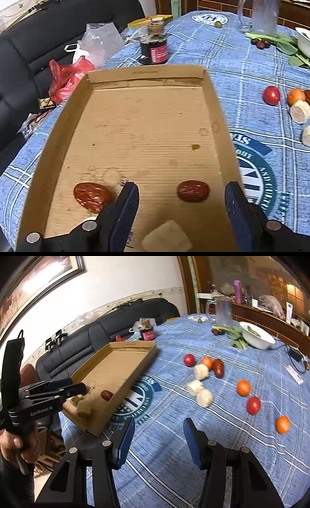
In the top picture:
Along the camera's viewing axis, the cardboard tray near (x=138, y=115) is 28.9 cm out.
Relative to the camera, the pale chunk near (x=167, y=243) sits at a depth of 13.5 cm.
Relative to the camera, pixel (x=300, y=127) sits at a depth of 24.6 cm.
